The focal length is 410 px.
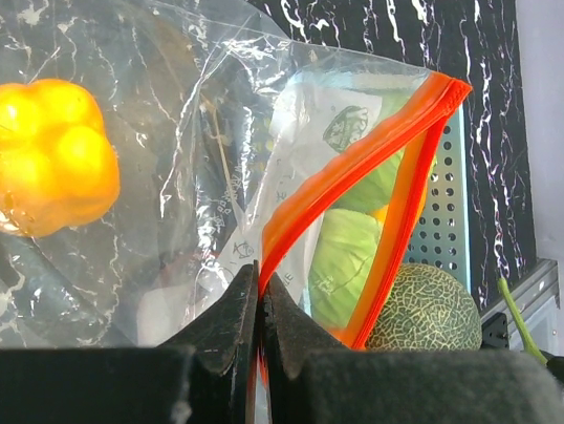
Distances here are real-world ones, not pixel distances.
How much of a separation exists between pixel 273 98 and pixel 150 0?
4.90 inches

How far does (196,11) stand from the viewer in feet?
1.029

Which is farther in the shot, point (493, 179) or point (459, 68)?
point (493, 179)

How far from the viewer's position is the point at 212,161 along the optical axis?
1.069 feet

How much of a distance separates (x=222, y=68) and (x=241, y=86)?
0.021m

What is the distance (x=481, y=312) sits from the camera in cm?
59.7

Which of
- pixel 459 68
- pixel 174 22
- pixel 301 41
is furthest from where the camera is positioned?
pixel 459 68

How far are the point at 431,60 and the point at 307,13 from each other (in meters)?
0.193

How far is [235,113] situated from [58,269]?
17.7 cm

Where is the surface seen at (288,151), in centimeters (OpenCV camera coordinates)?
(0.6, -5.2, 35.9)

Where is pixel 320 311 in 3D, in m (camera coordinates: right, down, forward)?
(0.028, 0.072, 0.299)

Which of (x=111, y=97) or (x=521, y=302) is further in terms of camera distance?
(x=521, y=302)

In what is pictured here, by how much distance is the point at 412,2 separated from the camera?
472 mm

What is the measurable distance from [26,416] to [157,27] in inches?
12.32

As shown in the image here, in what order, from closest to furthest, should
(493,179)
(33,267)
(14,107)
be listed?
1. (14,107)
2. (33,267)
3. (493,179)

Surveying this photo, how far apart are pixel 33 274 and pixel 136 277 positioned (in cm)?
6.7

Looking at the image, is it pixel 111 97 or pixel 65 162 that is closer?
pixel 65 162

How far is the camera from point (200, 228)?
1.054ft

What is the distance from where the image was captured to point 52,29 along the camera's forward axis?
0.835 feet

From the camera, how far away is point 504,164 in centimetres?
61.7

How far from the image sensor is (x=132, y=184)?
0.288 metres

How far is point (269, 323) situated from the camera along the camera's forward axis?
0.305ft

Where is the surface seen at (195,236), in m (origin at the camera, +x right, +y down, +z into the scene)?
(-0.068, 0.019, 0.319)
